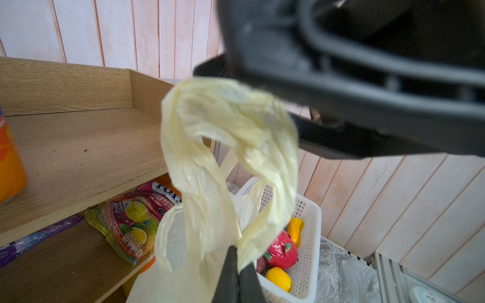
Would you say the yellow fruit at pixel (276,276) is left or right of the gripper? -> Looks like right.
How deep is the yellow fruit at pixel (276,276) relative to the fingertips, in the gripper's pointing direction in centimeters? A rough figure will do. -> 18 centimetres along the approach axis.
How big a vertical shift, in the end effector's frame, aims the gripper at the yellow fruit at pixel (276,276) in centimeters? A rough figure will do. -> 33 centimetres down in the tool frame.
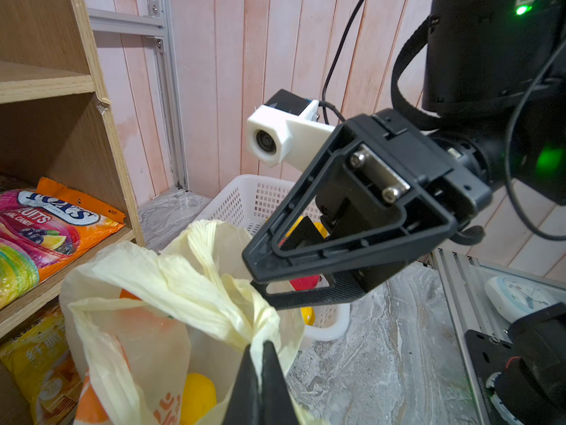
Would you say the bright candy packet at pixel (35,356) is left or right of the gripper? -> Looks like left.
How deep is the bright candy packet at pixel (35,356) relative to the fingertips, in the gripper's pointing direction in centimeters? A rough figure will do. -> 13 centimetres along the approach axis.
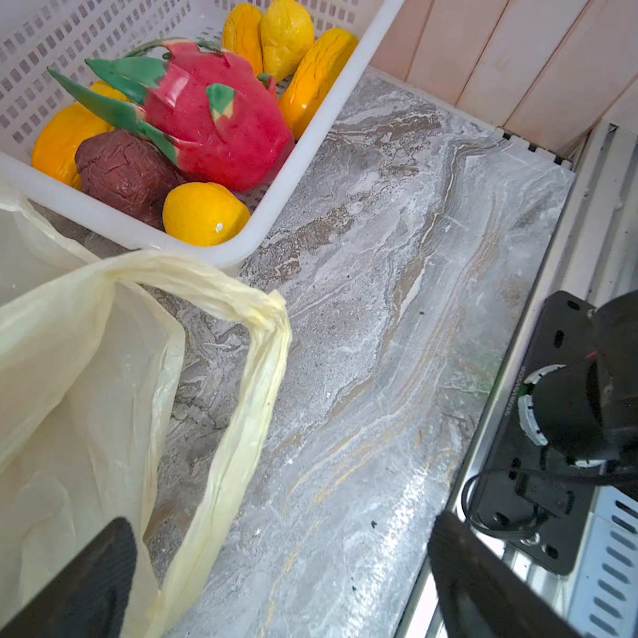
Would you say the yellow fruit at pixel (286,25) is left or right of the gripper? -> Looks like right.
How deep is the yellow fruit at pixel (286,25) relative to the fingertips, in the gripper's pointing direction in centimeters? A rough figure will do. -> 36 centimetres along the approach axis.
